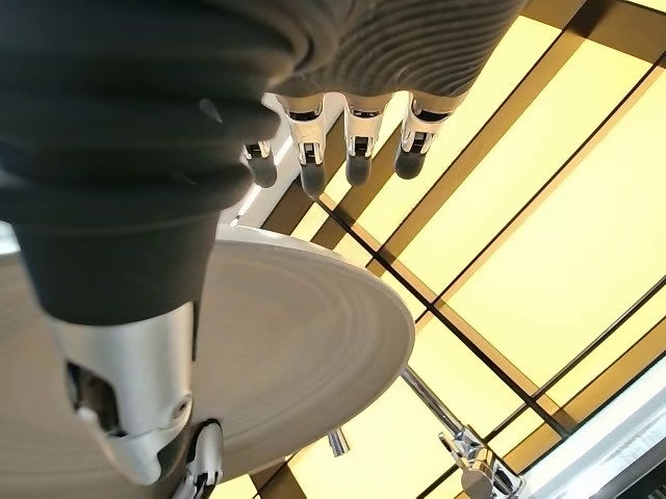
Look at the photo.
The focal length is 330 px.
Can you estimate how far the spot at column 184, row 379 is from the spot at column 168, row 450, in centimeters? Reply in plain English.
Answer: The segment joining the spot at column 168, row 450 and the spot at column 184, row 379 has a length of 2.7 cm.
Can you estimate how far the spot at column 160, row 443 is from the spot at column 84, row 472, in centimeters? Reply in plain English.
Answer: The segment joining the spot at column 84, row 472 and the spot at column 160, row 443 has a length of 16.6 cm.
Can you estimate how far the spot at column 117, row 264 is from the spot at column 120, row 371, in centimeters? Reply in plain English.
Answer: The segment joining the spot at column 120, row 371 and the spot at column 117, row 264 has a length of 2.7 cm.
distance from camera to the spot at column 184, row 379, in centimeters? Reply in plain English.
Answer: In this image, the depth of the spot at column 184, row 379 is roughly 9.2 cm.
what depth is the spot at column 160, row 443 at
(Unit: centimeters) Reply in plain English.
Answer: Looking through the camera, the spot at column 160, row 443 is about 9.5 cm away.
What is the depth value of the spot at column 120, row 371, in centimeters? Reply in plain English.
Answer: The spot at column 120, row 371 lies at roughly 7.1 cm from the camera.
